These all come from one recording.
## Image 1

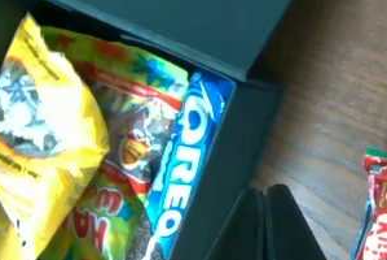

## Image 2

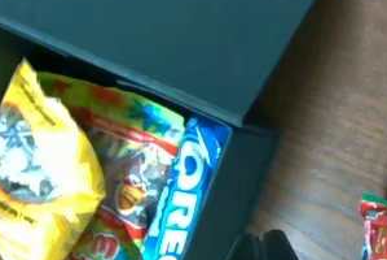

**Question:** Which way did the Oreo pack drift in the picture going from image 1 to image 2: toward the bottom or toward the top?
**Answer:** Toward the bottom

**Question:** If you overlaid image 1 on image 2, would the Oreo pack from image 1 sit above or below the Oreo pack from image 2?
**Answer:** Above

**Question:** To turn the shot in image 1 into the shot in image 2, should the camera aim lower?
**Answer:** No

